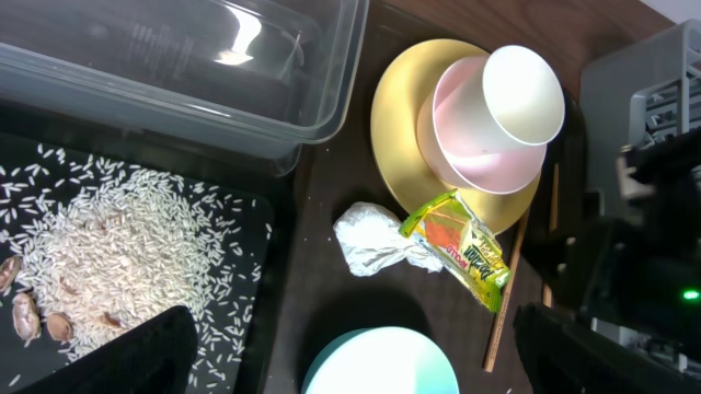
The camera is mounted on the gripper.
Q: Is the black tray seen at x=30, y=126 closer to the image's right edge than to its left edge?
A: No
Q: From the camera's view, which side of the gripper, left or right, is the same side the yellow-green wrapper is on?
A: Right
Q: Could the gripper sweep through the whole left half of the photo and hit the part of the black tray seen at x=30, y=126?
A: Yes
